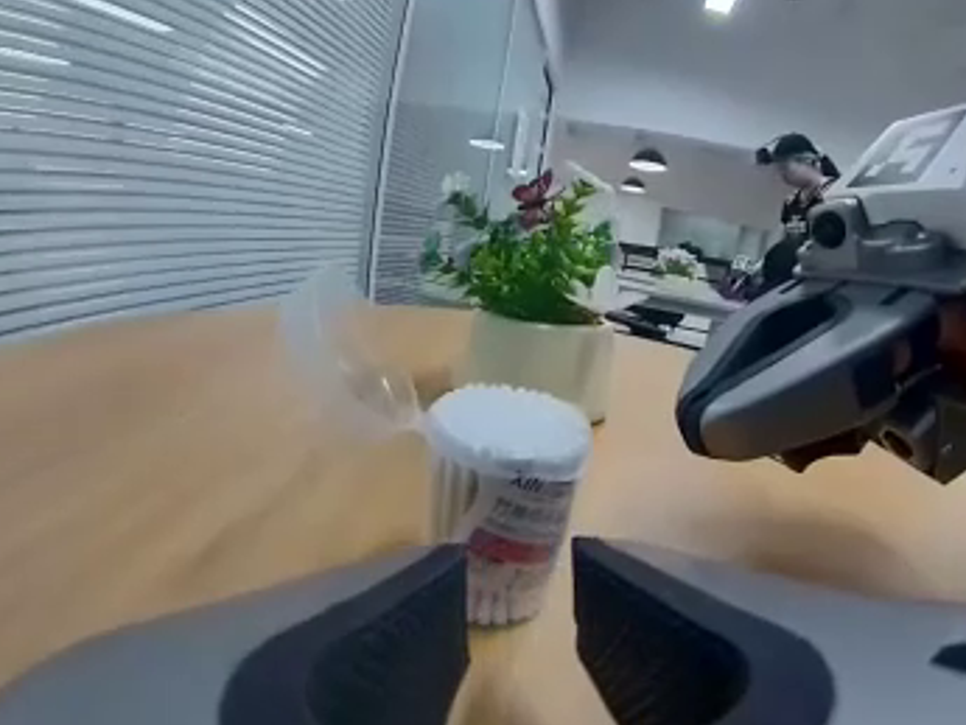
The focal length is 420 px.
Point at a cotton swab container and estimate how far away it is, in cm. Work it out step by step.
Location: (505, 499)
Opposite edges: (435, 511), (574, 497)
Apparent size = √((574 - 435)² + (511 - 497)²) = 140 px
Actual size ≈ 4.5 cm
Depth = focal length × actual size / apparent size = 420 × 4.5 / 140 = 13.5 cm
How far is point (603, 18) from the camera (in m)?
3.544
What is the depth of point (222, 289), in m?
0.653
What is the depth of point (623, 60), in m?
3.665
